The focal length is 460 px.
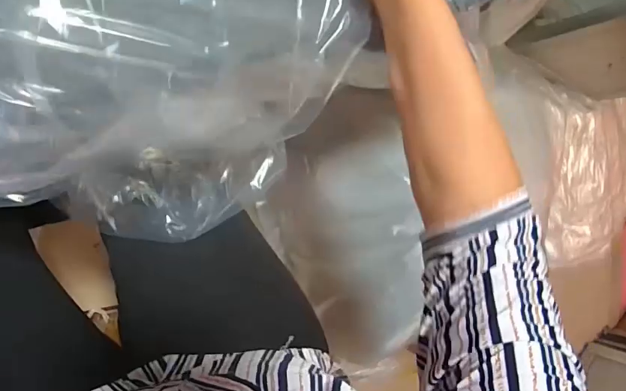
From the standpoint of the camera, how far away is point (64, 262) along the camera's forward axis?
859 millimetres

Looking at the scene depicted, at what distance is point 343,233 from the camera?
0.918 m

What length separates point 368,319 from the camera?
2.871 feet

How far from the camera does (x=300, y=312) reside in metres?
0.516

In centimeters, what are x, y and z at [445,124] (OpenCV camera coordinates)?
(9.3, -4.5, 30.9)

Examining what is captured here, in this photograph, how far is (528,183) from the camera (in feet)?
3.146

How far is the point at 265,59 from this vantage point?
297 millimetres

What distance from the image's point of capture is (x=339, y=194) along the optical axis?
3.013 feet

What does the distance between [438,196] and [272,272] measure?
22.2 cm

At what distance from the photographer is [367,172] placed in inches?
34.48

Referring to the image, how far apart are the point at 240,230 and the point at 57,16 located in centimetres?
29.6

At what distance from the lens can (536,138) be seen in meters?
1.019

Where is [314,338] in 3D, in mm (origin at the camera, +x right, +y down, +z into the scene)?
(9, 165, 520)

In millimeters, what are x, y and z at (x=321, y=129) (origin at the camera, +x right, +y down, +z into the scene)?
(19, -132, 937)
